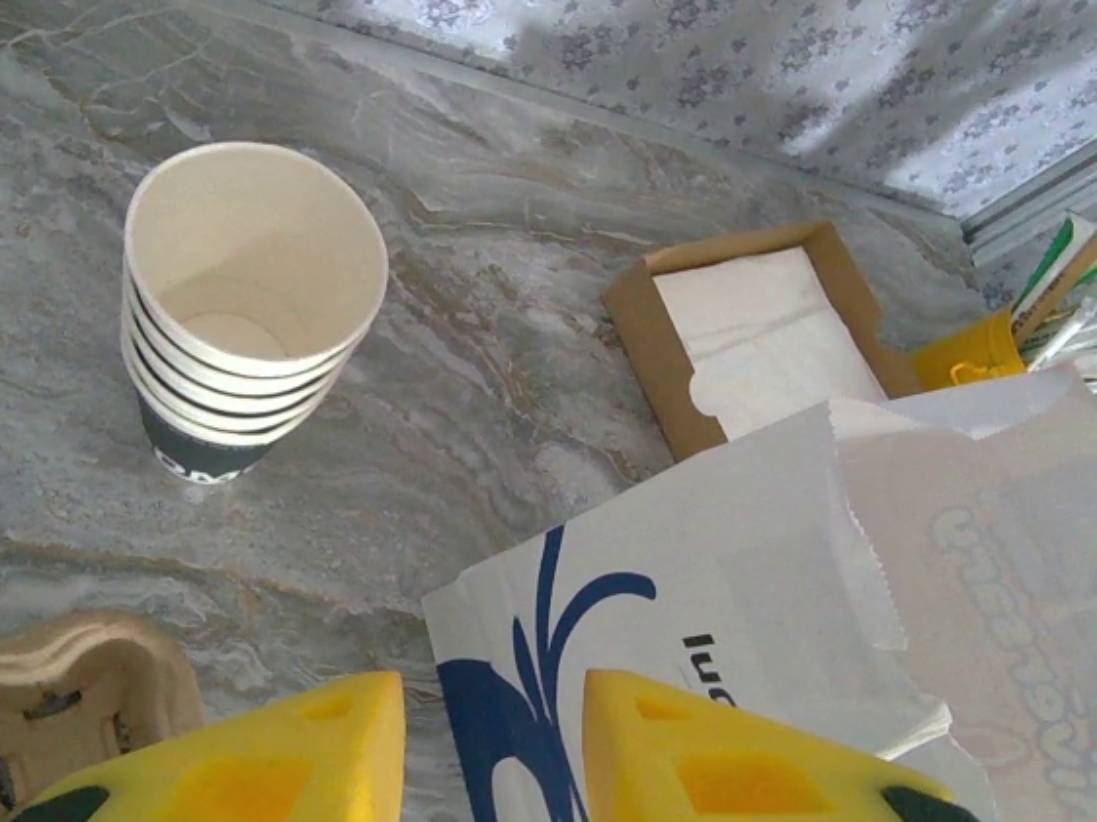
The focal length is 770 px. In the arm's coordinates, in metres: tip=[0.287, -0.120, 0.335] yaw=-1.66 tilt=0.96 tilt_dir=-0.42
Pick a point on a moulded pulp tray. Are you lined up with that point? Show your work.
Moulded pulp tray: pixel (6, 729)
Where the gripper would land, going straight down: (209, 766)
Error right in the picture ≈ -0.083 m
Error up in the picture ≈ 0.012 m
Picture right, in the arm's axes = (cos(yaw), sin(yaw)) = (cos(-1.66), sin(-1.66)) = (-0.089, -0.996)
Picture up, in the arm's axes = (-sin(yaw), cos(yaw)) = (0.996, -0.089)
Move = error right * picture right + error up * picture up = -0.083 * (-0.089, -0.996) + 0.012 * (0.996, -0.089) = (0.019, 0.082) m
New position = tip + move = (0.287, -0.120) + (0.019, 0.082) = (0.306, -0.038) m
Distance to move = sqrt(0.019^2 + 0.082^2) = 0.084 m
Lined up (within 0.02 m)? 0.084 >= 0.02, so no
